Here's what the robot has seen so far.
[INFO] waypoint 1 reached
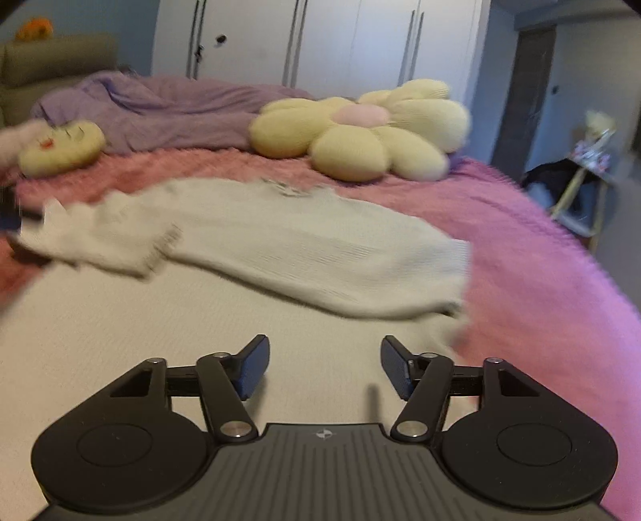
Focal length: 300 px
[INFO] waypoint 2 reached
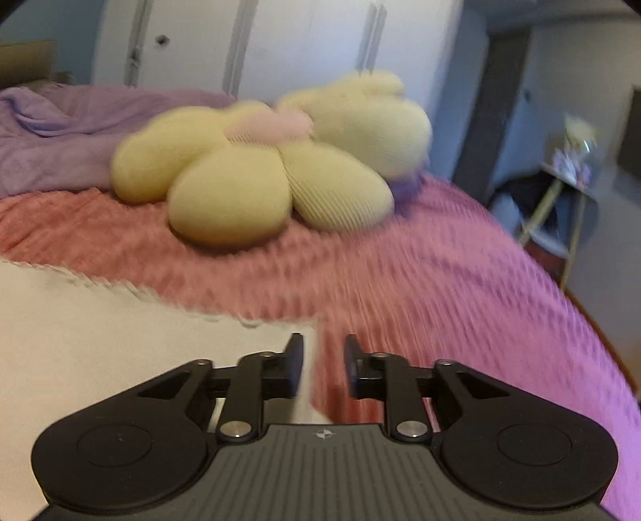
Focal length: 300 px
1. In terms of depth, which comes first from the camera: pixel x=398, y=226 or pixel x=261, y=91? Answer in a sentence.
I'd say pixel x=398, y=226.
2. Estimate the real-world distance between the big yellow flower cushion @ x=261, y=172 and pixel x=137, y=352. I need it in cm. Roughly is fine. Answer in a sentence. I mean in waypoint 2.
I get 27 centimetres.
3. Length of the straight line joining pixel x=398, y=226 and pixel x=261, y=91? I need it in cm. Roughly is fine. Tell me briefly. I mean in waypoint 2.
Close to 164 centimetres.
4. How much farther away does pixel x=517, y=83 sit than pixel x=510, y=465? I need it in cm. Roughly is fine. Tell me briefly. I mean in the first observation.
Estimated 242 centimetres.
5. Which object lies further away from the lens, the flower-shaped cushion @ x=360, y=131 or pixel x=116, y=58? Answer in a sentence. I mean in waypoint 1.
Pixel x=116, y=58 is deeper.
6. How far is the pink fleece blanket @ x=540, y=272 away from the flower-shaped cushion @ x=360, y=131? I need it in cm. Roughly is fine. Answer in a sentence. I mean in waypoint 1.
I get 44 centimetres.
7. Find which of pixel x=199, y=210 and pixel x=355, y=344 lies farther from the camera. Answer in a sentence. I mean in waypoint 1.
Pixel x=199, y=210 is further.
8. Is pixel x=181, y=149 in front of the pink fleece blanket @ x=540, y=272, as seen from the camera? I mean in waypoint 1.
nope
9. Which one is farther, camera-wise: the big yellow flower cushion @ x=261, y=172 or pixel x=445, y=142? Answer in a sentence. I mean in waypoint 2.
The more distant is pixel x=445, y=142.
